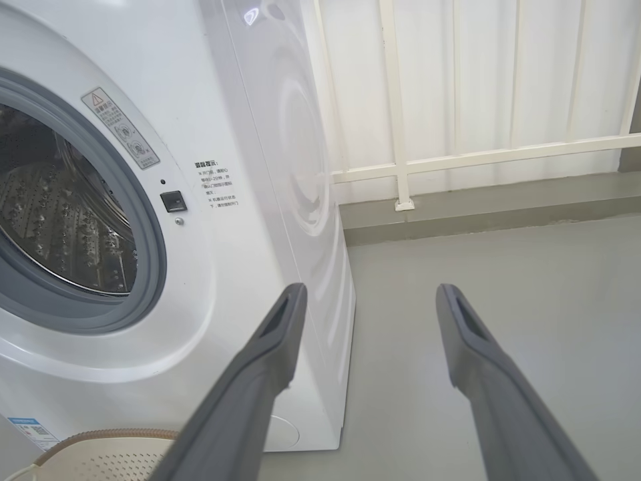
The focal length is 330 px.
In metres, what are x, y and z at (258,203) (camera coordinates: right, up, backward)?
(-0.059, 0.037, -0.333)

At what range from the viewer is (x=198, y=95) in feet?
0.949

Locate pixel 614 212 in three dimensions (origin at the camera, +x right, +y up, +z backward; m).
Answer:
(0.920, 0.089, -0.900)

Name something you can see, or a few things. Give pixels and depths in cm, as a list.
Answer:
- white railing (535, 151): 97.7 cm

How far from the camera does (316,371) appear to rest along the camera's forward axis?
447 millimetres

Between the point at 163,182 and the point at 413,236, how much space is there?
847mm

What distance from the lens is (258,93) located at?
0.343m

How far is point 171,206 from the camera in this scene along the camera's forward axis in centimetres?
36.7

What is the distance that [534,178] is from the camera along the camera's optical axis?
1.086 meters

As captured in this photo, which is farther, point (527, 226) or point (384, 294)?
point (527, 226)

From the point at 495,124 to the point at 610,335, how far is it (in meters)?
0.697

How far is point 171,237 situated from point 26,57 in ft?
0.684

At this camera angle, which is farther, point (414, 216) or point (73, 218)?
point (414, 216)

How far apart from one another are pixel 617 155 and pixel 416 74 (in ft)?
2.560

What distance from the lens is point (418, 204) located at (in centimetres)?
113.5

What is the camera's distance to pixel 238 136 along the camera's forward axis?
307 mm

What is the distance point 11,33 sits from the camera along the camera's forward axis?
30.7 cm
